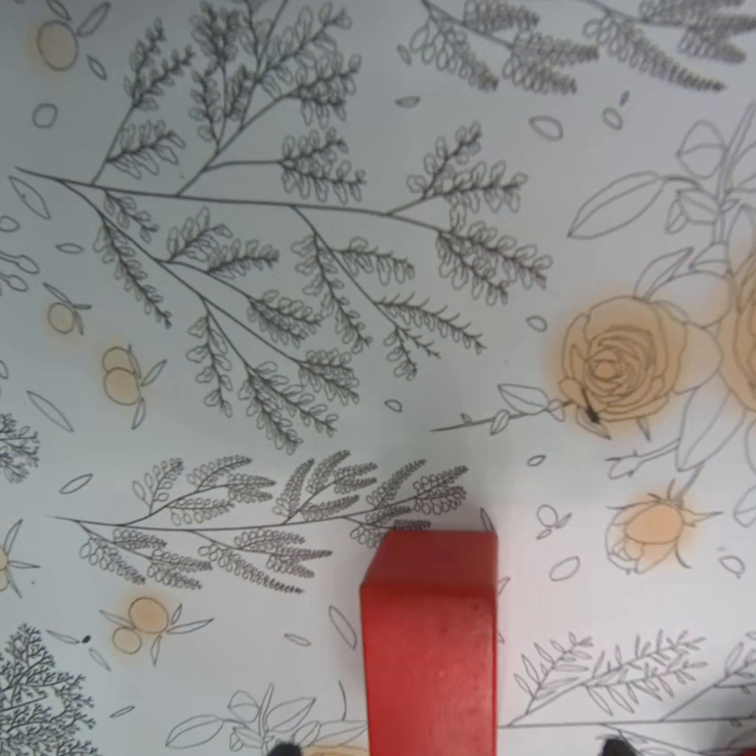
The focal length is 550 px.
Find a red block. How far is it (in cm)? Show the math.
Location: (429, 689)
Endpoints: (364, 679), (497, 679)
Size in the image = 497 - 364 = 133 px
Actual size ≈ 2.8 cm
Distance from the camera = focal length × actual size / size in the image = 550 × 2.8 / 133 = 11.6 cm
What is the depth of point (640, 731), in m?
0.149
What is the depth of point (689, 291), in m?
0.120
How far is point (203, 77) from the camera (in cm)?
11.9
